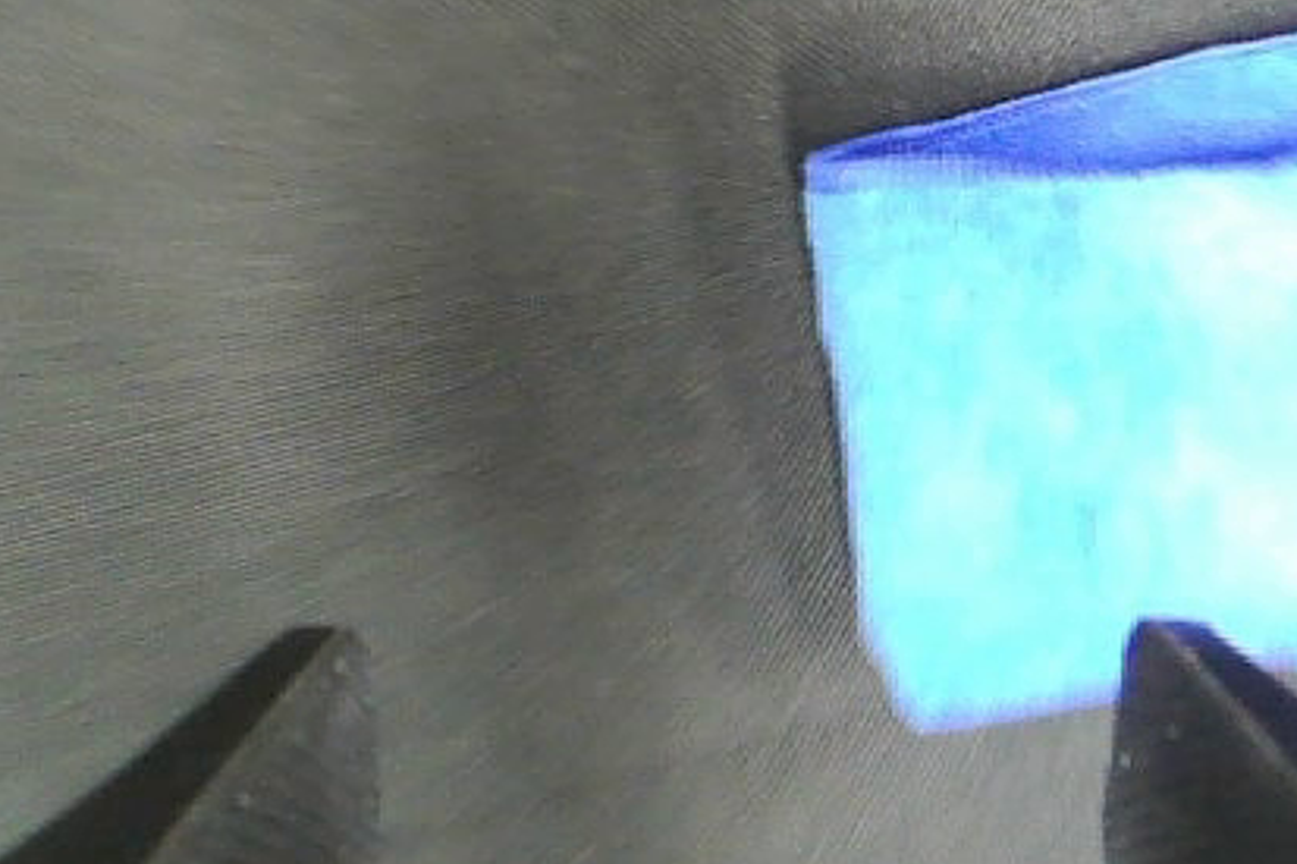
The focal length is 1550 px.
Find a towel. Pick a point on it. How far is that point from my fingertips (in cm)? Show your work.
Where the fingertips would meet: at (741, 734), depth: about 12.1 cm
Towel: at (1245, 340), depth: about 30.7 cm
Forward = object depth - fingertip depth = 30.7 - 12.1 = 18.6 cm
Right of the fingertips: about 9.9 cm
Down from the fingertips: about -2.9 cm
Distance = sqrt(forward^2 + right^2 + down^2) = sqrt(18.6^2 + 9.9^2 + (-2.9)^2) = 21.3 cm
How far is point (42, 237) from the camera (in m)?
0.318
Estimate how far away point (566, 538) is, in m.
0.337
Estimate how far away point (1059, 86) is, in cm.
34.7
